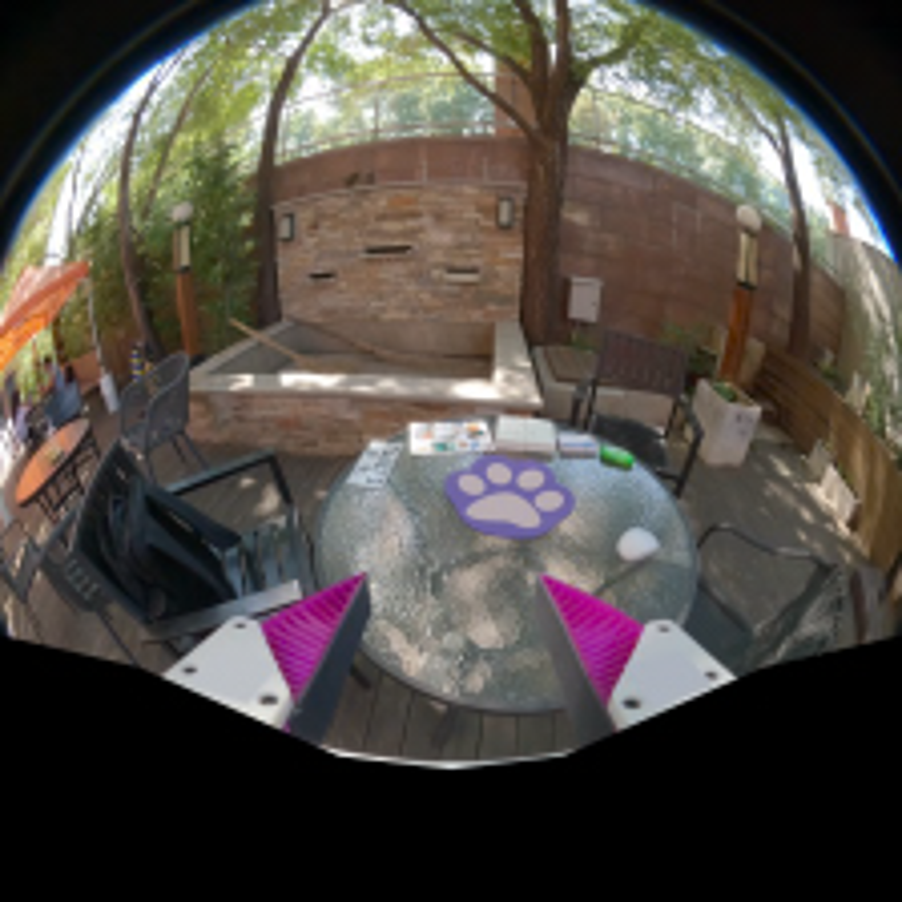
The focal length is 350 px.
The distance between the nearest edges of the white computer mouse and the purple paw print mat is 12.4 centimetres.
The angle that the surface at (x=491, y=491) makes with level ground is 2 degrees.
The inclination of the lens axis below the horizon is 32 degrees.
